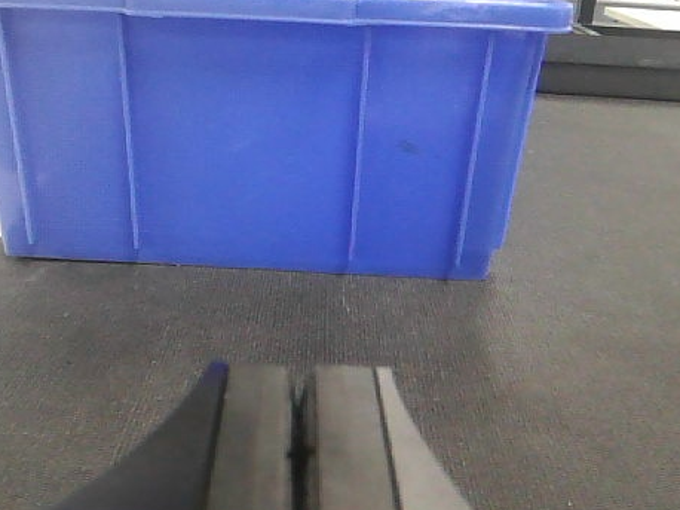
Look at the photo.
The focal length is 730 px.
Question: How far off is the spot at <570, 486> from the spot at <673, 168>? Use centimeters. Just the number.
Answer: 52.2

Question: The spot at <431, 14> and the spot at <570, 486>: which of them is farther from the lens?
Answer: spot at <431, 14>

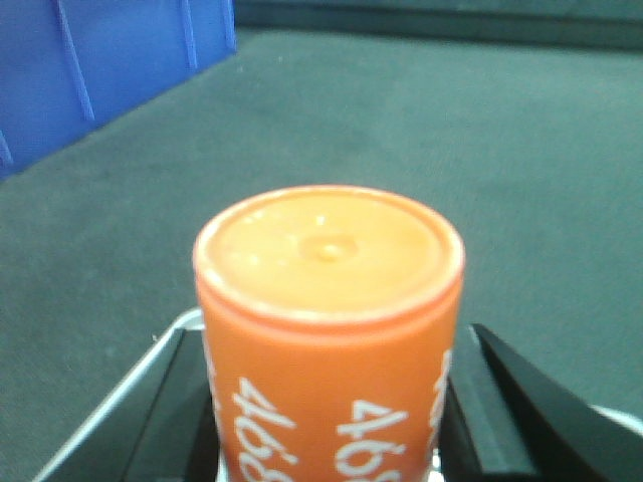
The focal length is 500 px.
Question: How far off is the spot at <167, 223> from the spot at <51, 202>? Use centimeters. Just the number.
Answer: 10.5

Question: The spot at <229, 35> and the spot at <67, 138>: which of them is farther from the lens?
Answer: spot at <229, 35>

